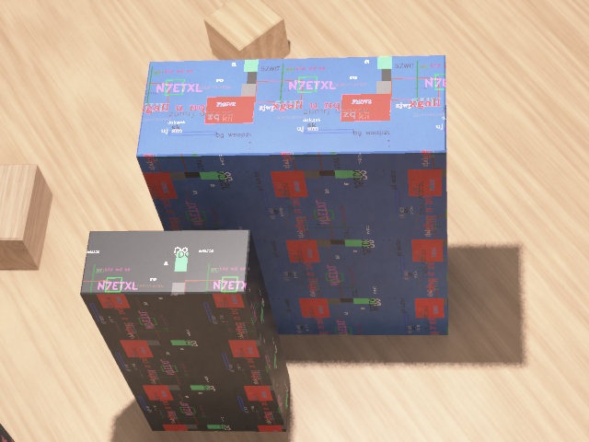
the box at (313, 180) distance to camera (centimetres) ... 65.6
the block at (247, 31) observed depth (centimetres) ... 89.2
depth to the spot at (472, 424) (centimetres) ... 76.9
depth order the spot at (275, 237) vs the spot at (17, 185) - farther ... spot at (17, 185)
nearer of the spot at (505, 28) and the spot at (297, 298) ... spot at (297, 298)
the spot at (282, 385) camera distance (centimetres) ... 76.0
depth reading for the spot at (421, 152) (centimetres) ... 62.9
